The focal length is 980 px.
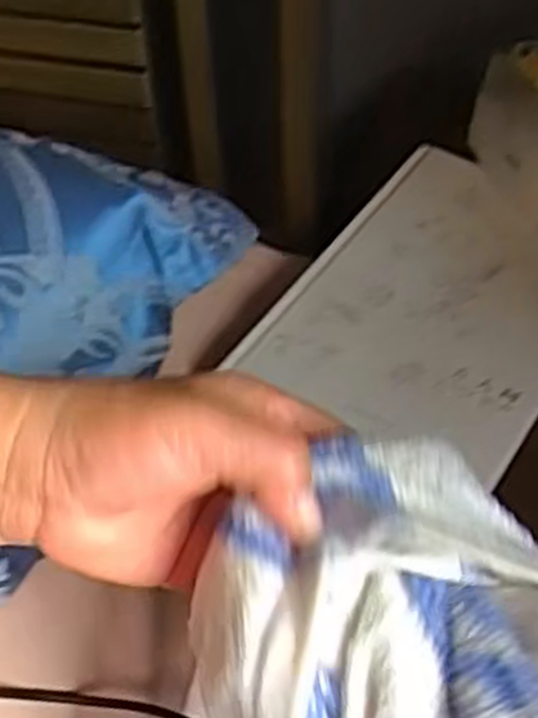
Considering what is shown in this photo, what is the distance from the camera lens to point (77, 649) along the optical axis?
1.639 ft

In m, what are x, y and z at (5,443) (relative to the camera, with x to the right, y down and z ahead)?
(-0.083, 0.027, 0.305)

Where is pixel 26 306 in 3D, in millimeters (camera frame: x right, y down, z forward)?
(-120, -25, 490)

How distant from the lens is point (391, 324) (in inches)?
21.71

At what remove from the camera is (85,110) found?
0.62m

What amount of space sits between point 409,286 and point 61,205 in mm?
200

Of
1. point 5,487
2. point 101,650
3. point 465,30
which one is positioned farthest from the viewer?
point 465,30

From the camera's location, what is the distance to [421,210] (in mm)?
614

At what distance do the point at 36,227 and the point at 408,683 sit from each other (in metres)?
0.33

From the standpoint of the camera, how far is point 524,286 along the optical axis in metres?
0.57

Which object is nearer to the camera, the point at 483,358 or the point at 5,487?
the point at 5,487

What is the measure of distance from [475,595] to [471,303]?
0.29 metres

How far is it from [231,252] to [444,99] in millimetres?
261

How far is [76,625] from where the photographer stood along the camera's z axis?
0.50m

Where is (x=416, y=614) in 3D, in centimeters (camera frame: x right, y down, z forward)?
(4.5, 7.8, 29.3)

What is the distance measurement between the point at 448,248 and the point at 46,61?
0.866 ft

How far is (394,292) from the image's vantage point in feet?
1.86

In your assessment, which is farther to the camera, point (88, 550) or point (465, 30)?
point (465, 30)

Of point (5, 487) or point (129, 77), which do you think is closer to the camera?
point (5, 487)

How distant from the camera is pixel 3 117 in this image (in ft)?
2.09

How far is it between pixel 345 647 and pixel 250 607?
0.108ft

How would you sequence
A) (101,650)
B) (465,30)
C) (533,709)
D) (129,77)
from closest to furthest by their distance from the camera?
(533,709) < (101,650) < (129,77) < (465,30)

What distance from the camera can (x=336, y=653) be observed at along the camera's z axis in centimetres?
29.3
